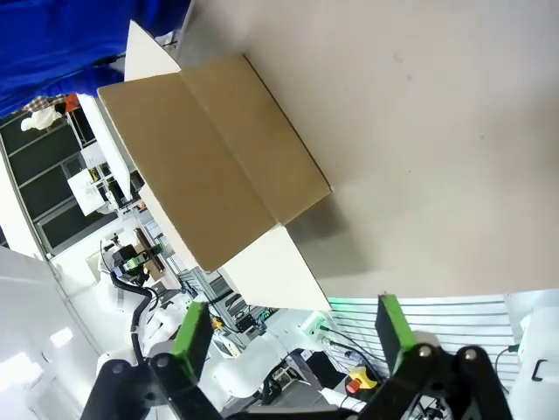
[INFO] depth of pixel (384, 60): 275 millimetres.
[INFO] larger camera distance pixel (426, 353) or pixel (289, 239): Pixel (289, 239).
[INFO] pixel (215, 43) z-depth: 455 millimetres.
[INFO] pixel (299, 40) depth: 338 millimetres.
